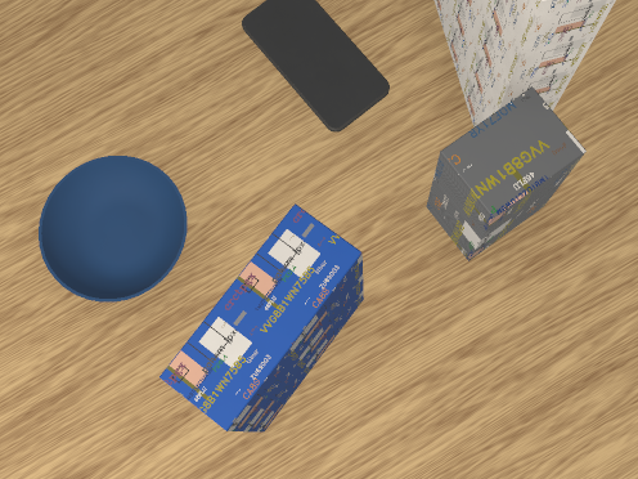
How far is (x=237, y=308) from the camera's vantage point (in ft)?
2.00

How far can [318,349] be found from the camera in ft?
2.50

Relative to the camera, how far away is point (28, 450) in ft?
2.67

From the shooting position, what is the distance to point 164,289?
33.15 inches

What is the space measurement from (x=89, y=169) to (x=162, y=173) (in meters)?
0.07

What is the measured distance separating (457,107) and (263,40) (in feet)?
0.69

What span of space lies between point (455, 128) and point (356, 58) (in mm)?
122

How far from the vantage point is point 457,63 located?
860 millimetres

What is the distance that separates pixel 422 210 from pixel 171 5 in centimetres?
34.2

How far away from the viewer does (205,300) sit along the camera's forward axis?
32.96 inches

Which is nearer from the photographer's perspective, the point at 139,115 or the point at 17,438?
the point at 17,438

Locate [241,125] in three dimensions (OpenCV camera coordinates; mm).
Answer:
(-79, -115, 875)

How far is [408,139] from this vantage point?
33.92 inches

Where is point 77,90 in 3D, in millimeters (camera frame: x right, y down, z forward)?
(-249, -153, 893)

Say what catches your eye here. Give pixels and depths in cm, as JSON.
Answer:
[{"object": "phone", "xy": [315, 57], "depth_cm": 87.8}, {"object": "bowl", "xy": [112, 228], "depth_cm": 85.4}, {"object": "box", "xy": [270, 325], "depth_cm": 60.6}]

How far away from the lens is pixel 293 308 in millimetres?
607
